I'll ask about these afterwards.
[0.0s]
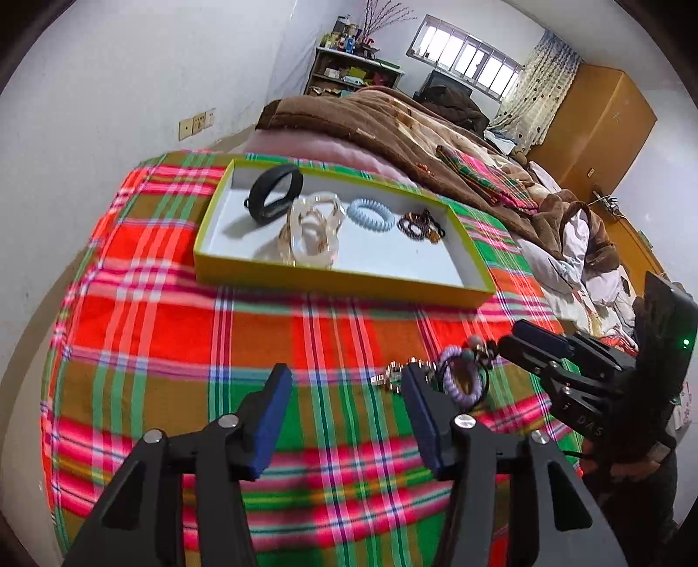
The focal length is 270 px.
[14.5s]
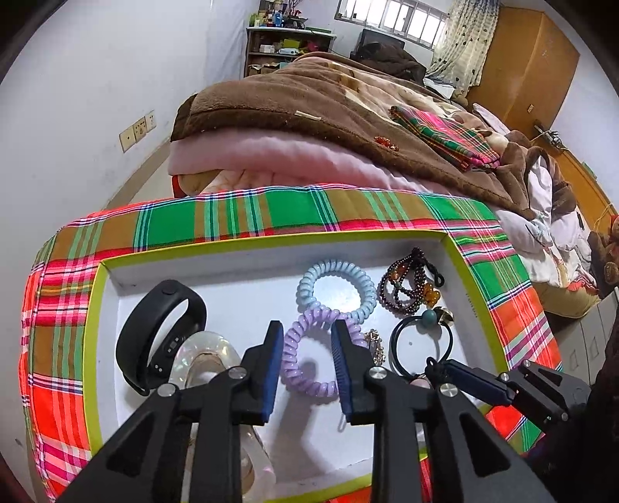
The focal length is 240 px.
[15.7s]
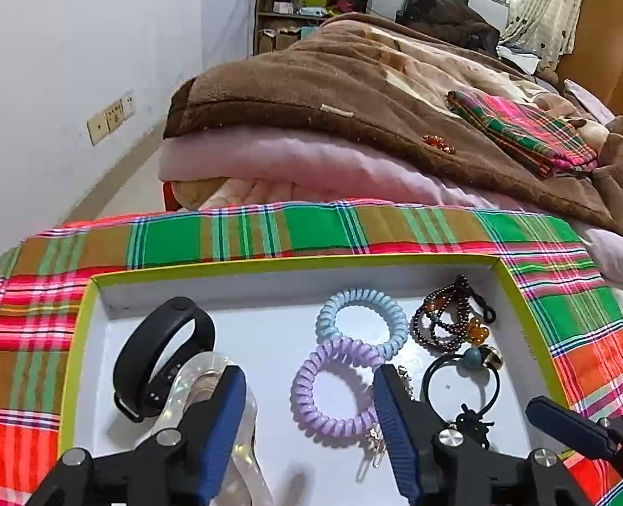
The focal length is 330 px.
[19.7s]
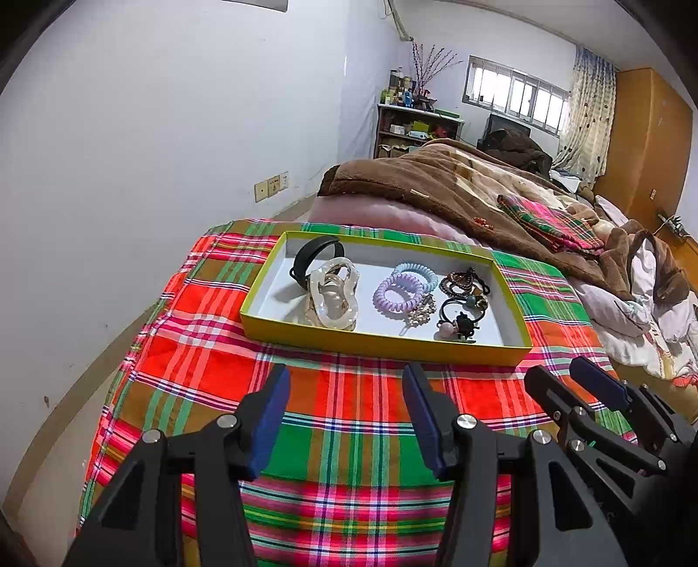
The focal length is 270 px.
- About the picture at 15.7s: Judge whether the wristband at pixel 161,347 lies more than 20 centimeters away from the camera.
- no
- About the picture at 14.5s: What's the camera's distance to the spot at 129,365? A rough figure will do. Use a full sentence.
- The distance from the camera to the spot at 129,365 is 8 centimeters.
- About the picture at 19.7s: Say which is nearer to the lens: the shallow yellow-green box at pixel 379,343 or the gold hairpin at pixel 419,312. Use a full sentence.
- In the depth comparison of the shallow yellow-green box at pixel 379,343 and the gold hairpin at pixel 419,312, the closer one is the shallow yellow-green box.
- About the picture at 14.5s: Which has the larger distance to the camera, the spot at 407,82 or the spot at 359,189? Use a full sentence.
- As for the spot at 407,82 and the spot at 359,189, the farther away is the spot at 407,82.
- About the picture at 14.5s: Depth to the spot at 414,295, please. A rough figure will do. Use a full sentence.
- The distance between the lens and the spot at 414,295 is 17 centimeters.
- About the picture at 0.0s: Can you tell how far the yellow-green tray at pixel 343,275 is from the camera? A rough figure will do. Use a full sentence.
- The yellow-green tray at pixel 343,275 is at a depth of 19 centimeters.
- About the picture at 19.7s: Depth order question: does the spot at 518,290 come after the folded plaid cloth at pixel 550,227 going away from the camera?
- no
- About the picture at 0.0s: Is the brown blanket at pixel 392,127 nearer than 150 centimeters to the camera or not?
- yes
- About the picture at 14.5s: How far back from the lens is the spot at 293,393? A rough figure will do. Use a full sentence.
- Along the camera's viewing axis, the spot at 293,393 is 13 centimeters out.
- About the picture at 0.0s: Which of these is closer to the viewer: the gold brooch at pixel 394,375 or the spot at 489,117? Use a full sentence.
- From the camera's viewpoint, the closer of the gold brooch at pixel 394,375 and the spot at 489,117 is the gold brooch at pixel 394,375.
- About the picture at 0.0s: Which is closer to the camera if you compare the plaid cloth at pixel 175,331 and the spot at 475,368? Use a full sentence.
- Of the plaid cloth at pixel 175,331 and the spot at 475,368, the lower depth value goes to the plaid cloth at pixel 175,331.
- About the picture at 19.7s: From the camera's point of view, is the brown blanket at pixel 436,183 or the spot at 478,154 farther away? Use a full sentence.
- Of the spot at 478,154 and the brown blanket at pixel 436,183, the camera is farther from the spot at 478,154.
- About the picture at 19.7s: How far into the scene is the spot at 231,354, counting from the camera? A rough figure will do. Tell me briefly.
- The spot at 231,354 sits 22 centimeters from the camera.
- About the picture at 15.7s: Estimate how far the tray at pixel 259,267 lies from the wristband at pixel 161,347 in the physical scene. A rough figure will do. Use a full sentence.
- The estimated distance from the tray at pixel 259,267 to the wristband at pixel 161,347 is 8 centimeters.
